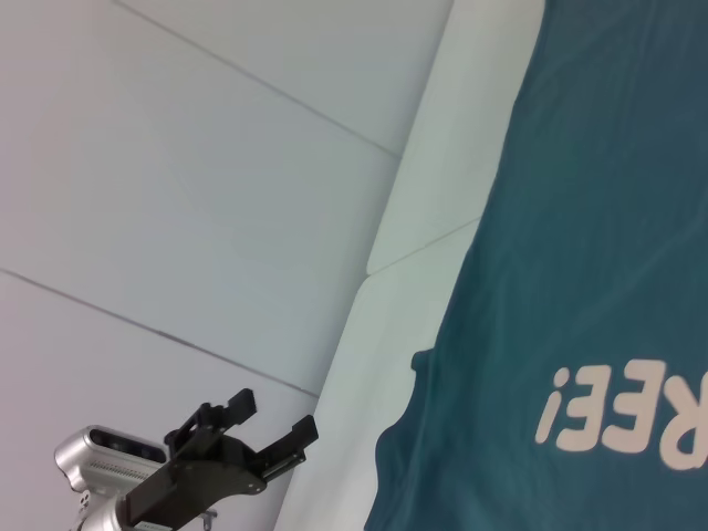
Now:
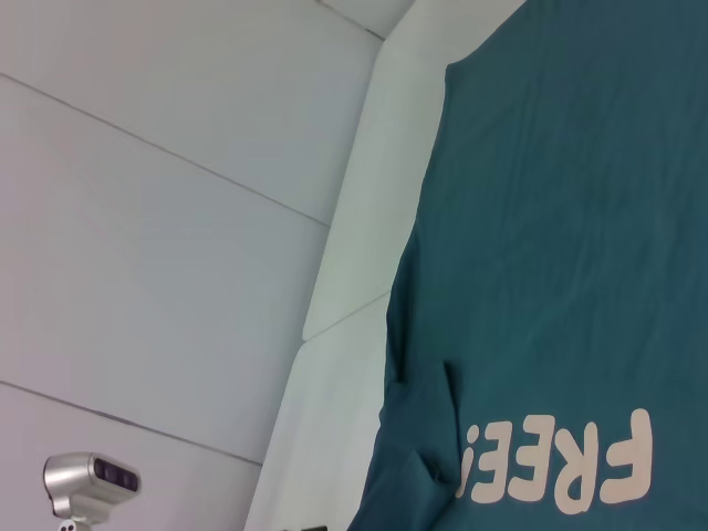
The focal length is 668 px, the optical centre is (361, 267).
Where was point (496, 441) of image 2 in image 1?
[589, 386]
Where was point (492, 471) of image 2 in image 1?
[584, 418]
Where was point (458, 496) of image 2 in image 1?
[540, 441]
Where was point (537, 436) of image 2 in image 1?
[641, 383]
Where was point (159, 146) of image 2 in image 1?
[229, 63]
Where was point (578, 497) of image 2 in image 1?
[689, 451]
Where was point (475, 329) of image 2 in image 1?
[568, 265]
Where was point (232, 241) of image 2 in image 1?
[299, 168]
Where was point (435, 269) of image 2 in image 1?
[521, 201]
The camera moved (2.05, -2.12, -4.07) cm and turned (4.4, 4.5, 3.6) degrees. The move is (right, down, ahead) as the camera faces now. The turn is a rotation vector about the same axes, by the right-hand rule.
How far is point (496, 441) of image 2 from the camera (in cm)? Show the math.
In image 1: (589, 386)
Lens distortion: small
Corrected for the turn = (589, 386) rotated by (-4.4, -4.5, -3.6) degrees = (543, 423)
Disparity in x = 543 - 496 = 47 px
Pixels from centre = 543 - 361 = 182 px
Depth = (focal length * move right - pixels from centre * move ahead) / disparity = (668 * 2.05 - 182 * (-4.07)) / 47 = (1369.4 - (-740.74)) / 47 = 2110.14 / 47 = 44.9 cm
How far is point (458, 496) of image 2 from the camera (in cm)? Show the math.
In image 1: (540, 441)
Lens distortion: small
Corrected for the turn = (540, 441) rotated by (-4.4, -4.5, -3.6) degrees = (500, 483)
Disparity in x = 500 - 458 = 42 px
Pixels from centre = 500 - 361 = 139 px
Depth = (focal length * move right - pixels from centre * move ahead) / disparity = (668 * 2.05 - 139 * (-4.07)) / 42 = (1369.4 - (-565.73)) / 42 = 1935.13 / 42 = 46.1 cm
